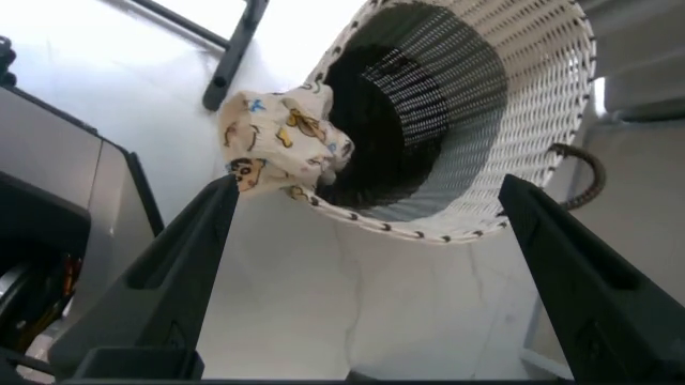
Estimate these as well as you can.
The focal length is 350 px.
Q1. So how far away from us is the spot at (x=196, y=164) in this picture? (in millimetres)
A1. Approximately 700 mm.

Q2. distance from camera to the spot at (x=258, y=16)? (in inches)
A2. Estimated at 27.5 in.

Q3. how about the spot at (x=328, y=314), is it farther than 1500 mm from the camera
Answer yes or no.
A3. No.

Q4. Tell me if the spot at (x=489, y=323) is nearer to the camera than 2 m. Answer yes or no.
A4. Yes.

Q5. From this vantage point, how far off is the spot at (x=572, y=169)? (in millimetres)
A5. The spot at (x=572, y=169) sits about 1145 mm away.

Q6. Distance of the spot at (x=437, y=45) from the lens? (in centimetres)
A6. It's roughly 65.4 cm from the lens.

